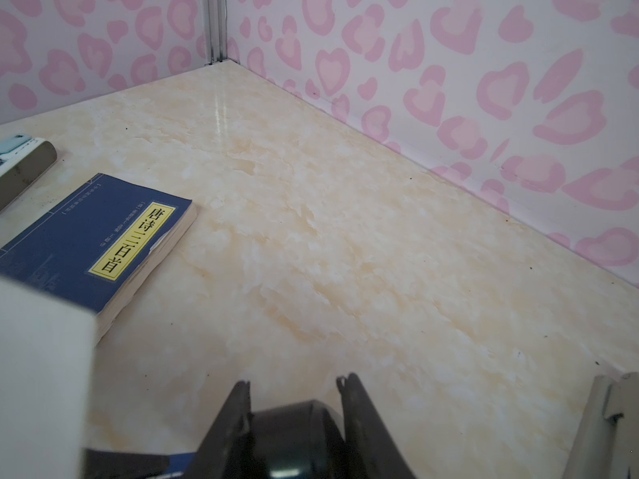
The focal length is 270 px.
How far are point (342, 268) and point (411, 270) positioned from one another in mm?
84

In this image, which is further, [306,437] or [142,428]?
[142,428]

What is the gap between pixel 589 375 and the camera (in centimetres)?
30.1

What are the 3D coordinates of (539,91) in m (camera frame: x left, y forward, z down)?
(-0.282, 0.379, -0.179)

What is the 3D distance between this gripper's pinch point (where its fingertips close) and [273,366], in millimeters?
145

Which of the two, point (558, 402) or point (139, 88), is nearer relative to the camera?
point (558, 402)

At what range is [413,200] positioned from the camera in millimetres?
409

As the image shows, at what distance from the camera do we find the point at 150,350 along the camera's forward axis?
0.684ft

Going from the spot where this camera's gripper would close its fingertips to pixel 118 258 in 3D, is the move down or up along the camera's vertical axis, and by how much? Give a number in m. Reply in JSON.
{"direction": "up", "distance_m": 0.034}

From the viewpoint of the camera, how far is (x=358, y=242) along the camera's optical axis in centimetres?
33.5

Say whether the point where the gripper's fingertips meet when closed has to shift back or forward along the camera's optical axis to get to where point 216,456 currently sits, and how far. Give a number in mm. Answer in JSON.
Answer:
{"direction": "back", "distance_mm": 34}

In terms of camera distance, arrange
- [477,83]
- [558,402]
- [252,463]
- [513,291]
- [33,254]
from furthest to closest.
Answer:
[477,83]
[513,291]
[558,402]
[33,254]
[252,463]

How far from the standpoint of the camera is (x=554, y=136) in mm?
394

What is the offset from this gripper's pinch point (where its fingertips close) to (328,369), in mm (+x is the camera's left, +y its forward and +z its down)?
(-18, 142, 56)

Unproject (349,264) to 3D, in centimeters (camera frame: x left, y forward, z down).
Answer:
(-3.2, 31.1, 2.6)

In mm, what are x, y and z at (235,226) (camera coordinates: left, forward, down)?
(99, 304, -13)

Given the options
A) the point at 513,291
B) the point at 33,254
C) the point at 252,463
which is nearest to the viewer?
the point at 252,463

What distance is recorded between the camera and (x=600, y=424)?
0.859ft

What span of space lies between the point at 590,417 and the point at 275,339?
29.5cm

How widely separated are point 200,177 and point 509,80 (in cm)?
42.9

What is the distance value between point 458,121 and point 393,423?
1.339ft

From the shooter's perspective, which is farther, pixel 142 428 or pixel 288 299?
pixel 288 299

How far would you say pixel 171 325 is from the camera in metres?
0.224

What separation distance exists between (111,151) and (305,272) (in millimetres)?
301

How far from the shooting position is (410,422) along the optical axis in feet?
0.748

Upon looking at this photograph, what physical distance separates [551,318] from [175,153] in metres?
0.504

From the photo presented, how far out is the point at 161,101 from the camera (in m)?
0.423
